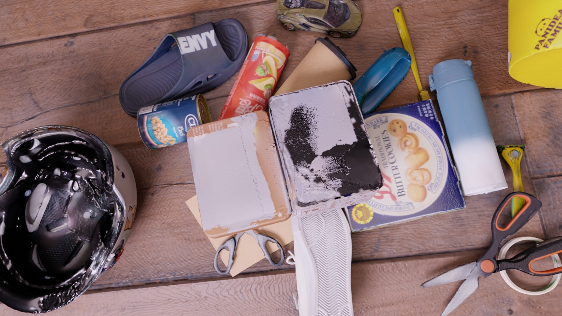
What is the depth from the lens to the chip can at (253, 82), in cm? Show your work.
Opposite edges: (270, 35), (233, 117)
True size across the line of sight ≈ 15.3 cm
Size in pixels = √((270 - 233)² + (117 - 35)²) = 90 px
Focal length ≈ 400 px
Depth = focal length × true size / size in pixels = 400 × 15.3 / 90 = 68.0 cm
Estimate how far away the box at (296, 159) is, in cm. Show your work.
Opposite edges: (194, 179), (369, 137)
True size across the line of sight ≈ 26.4 cm
Size in pixels = √((369 - 194)² + (179 - 137)²) = 180 px
Depth = focal length × true size / size in pixels = 400 × 26.4 / 180 = 58.7 cm
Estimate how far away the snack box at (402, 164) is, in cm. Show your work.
Opposite edges: (345, 209), (459, 181)
True size across the line of sight ≈ 19.1 cm
Size in pixels = √((459 - 345)² + (209 - 181)²) = 117 px
Depth = focal length × true size / size in pixels = 400 × 19.1 / 117 = 65.3 cm
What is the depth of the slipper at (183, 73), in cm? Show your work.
Opposite edges: (120, 86), (247, 41)
True size across the line of sight ≈ 24.0 cm
Size in pixels = √((247 - 120)² + (86 - 41)²) = 135 px
Depth = focal length × true size / size in pixels = 400 × 24.0 / 135 = 71.1 cm
